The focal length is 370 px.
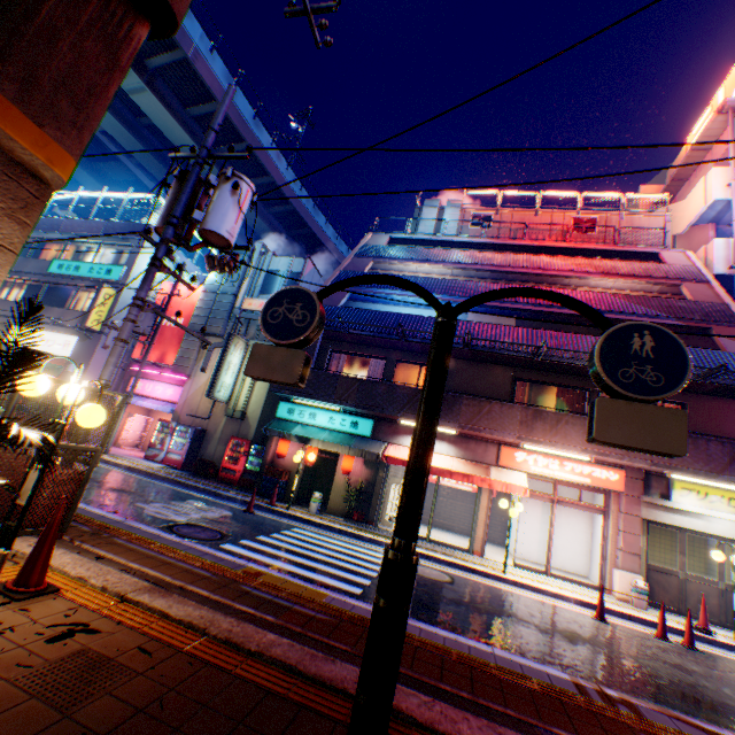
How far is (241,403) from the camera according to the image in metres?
18.9

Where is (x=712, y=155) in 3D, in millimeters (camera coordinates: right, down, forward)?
(23931, -14693, 25484)

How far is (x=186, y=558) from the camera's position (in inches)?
233

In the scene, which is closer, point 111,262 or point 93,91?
point 93,91

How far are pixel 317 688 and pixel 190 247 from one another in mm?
8457

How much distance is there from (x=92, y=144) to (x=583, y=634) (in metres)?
50.8

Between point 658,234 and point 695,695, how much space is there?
22.9m

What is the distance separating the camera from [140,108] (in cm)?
2900

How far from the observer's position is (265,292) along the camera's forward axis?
820 inches

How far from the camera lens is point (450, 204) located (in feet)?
79.5

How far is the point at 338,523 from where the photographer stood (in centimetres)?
1301

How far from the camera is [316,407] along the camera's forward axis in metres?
15.9

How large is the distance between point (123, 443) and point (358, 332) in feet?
52.9

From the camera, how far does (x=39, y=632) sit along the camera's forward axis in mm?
2975

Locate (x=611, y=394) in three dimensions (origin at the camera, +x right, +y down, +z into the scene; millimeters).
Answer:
(1646, 182, 2479)

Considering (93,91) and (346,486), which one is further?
(346,486)

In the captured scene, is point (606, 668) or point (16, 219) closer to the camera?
point (16, 219)

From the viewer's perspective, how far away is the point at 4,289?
2403 cm

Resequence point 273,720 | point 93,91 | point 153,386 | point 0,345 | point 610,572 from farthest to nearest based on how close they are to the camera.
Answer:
point 153,386 > point 610,572 > point 93,91 > point 0,345 > point 273,720

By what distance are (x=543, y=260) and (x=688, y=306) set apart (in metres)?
6.69

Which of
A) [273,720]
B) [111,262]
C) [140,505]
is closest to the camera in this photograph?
[273,720]

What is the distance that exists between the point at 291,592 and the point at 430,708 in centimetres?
303

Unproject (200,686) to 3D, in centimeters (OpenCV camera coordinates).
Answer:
(-127, 243, 280)
